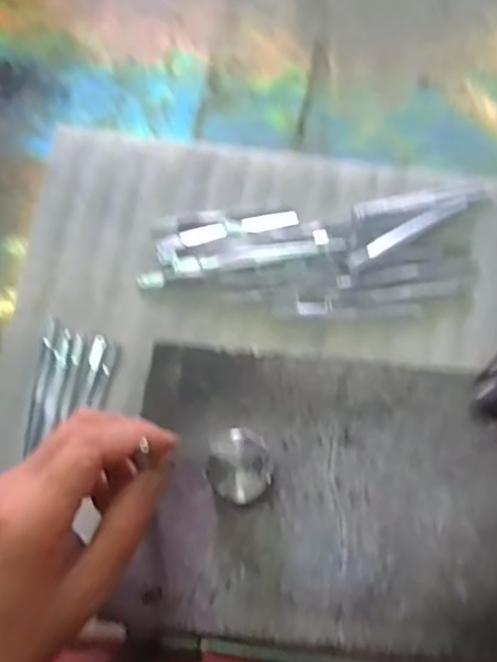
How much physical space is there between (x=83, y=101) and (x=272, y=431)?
0.302m

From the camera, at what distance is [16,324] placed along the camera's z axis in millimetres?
429

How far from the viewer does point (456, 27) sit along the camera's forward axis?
1.515 ft

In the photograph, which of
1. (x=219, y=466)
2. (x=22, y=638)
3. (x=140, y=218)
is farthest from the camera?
(x=140, y=218)

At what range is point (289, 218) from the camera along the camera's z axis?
433 millimetres

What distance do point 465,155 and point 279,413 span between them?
0.801ft

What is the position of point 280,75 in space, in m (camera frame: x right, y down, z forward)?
(0.026, -0.206, 0.460)

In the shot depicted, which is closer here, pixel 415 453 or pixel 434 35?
pixel 415 453

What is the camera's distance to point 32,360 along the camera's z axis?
42.2 cm

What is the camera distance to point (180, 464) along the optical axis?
13.65 inches

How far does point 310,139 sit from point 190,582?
0.310 m

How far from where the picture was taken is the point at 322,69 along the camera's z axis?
460mm

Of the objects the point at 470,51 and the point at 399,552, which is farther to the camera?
the point at 470,51

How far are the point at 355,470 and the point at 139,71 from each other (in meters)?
0.348

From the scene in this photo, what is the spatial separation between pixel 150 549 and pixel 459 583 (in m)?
0.168

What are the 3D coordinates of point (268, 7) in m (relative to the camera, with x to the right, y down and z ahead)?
(0.016, -0.270, 0.471)

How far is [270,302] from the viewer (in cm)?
41.8

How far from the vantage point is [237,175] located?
440 millimetres

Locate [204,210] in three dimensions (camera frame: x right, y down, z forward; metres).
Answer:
(-0.032, -0.090, 0.434)

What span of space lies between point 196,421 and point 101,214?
0.596 ft

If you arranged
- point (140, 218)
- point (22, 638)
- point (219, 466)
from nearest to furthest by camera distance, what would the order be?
1. point (22, 638)
2. point (219, 466)
3. point (140, 218)

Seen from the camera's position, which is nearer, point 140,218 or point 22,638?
point 22,638

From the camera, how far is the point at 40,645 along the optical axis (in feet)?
0.877
